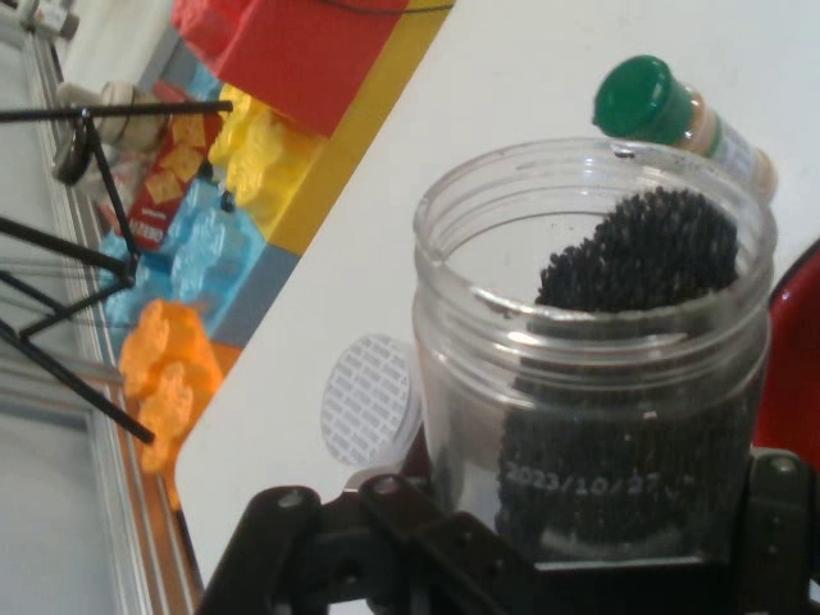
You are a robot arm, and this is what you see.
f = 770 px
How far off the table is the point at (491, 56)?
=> 0.0 inches
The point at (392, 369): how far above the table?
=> 4.5 inches
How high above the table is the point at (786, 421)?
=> 1.8 inches
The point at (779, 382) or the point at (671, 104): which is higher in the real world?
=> the point at (671, 104)
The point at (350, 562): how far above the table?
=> 9.8 inches
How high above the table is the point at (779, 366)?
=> 1.9 inches
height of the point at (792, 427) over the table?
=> 1.7 inches
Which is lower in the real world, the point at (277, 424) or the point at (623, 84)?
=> the point at (277, 424)
